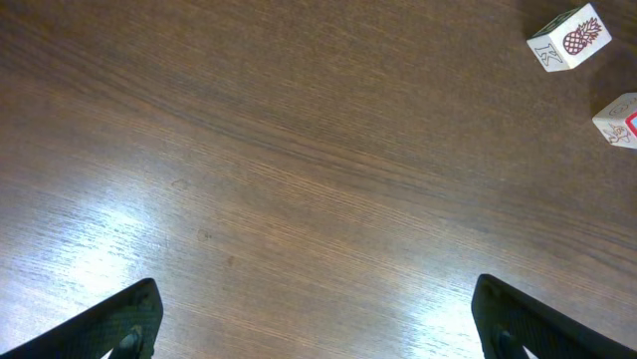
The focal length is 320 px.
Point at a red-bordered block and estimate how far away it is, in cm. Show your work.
Position in the image: (619, 120)
Opposite edges: (614, 100), (614, 145)
Apparent span = 145 − 100 = 45 px
True span ≈ 3.5 cm
Depth = focal length × true span / apparent span = 320 × 3.5 / 45 = 24.9 cm
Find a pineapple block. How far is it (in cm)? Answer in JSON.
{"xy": [569, 38], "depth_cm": 21.7}
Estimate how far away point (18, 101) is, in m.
0.282
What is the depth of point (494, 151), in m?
0.267
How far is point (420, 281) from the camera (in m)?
0.299
